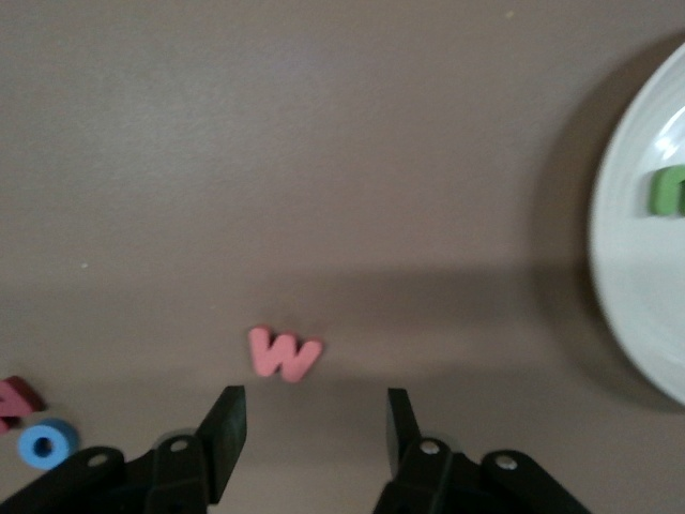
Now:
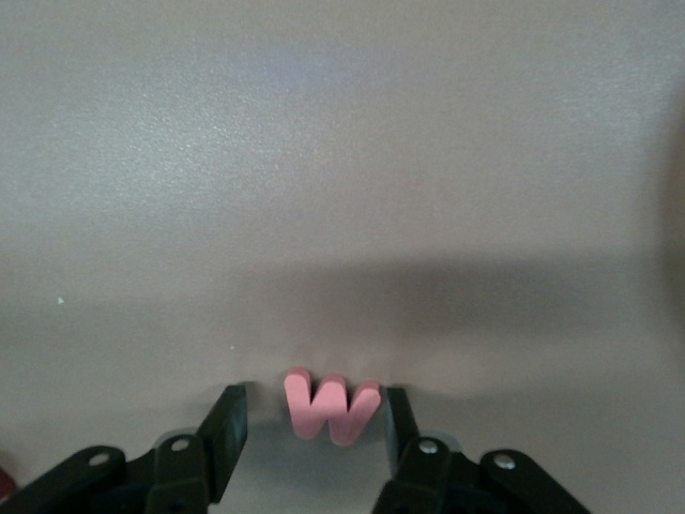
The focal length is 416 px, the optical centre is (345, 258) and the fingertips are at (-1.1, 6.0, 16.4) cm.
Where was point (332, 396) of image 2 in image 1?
[285, 345]
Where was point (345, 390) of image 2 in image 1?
[295, 341]
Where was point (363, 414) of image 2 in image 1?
[307, 360]
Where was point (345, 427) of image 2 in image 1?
[293, 368]
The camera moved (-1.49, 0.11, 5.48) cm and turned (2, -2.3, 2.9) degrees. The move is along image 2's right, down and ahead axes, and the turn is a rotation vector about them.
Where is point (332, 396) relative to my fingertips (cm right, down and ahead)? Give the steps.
Match in image 1: (285, 345)
Lens distortion: small
With the camera's turn undone = (285, 345) rotated by (-2, 2.3, -2.9) degrees = (306, 362)
Parallax in y = 362 − 396 = -34 px
Pixels from centre = 362 − 258 = 104 px
Depth = (focal length × move down − pixels from centre × move ahead) / parallax = (416 × 0.11 − 104 × 5.48) / (-34) = (45.76 − 569.92) / (-34) = -524.16 / (-34) = 15.4 cm
Right of the camera = (x − centre x) × depth / focal length = (332 − 345) × 15.4 / 416 = -0.5 cm
Down from the camera = (y − centre y) × depth / focal length = (396 − 258) × 15.4 / 416 = 5.1 cm
From the fingertips = (right, down, depth) − fingertips = (-0.5, 5.1, 15.4) − (-1.1, 6.0, 16.4) = (0.6, -0.9, -1.0) cm
Between the fingers? yes
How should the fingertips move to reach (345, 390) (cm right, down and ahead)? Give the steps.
Match in image 1: (295, 341)
Lens distortion: small
With the camera's turn undone = (295, 341) rotated by (-2, 2.3, -2.9) degrees = (316, 358)
Parallax in y = 358 − 390 = -32 px
Pixels from centre = 358 − 258 = 100 px
Depth = (focal length × move down − pixels from centre × move ahead) / parallax = (416 × 0.11 − 100 × 5.48) / (-32) = (45.76 − 548) / (-32) = -502.24 / (-32) = 15.7 cm
Right of the camera = (x − centre x) × depth / focal length = (345 − 345) × 15.7 / 416 = 0.0 cm
Down from the camera = (y − centre y) × depth / focal length = (390 − 258) × 15.7 / 416 = 5.0 cm
From the fingertips = (right, down, depth) − fingertips = (0.0, 5.0, 15.7) − (-1.1, 6.0, 16.4) = (1.1, -1.0, -0.7) cm
Between the fingers? maybe
